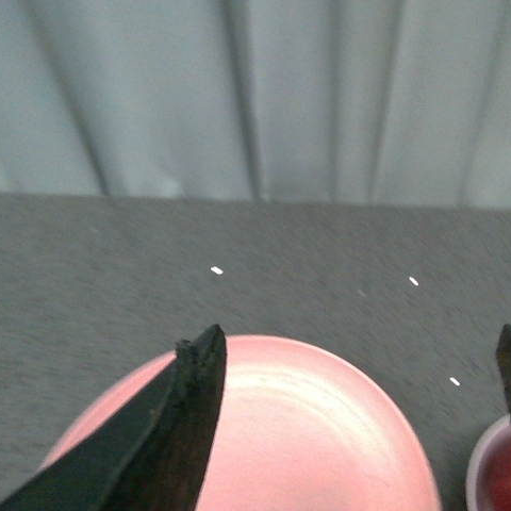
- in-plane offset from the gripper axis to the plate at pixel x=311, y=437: left: 1 centimeter, then down: 18 centimeters
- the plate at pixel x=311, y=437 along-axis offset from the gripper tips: 11 centimeters
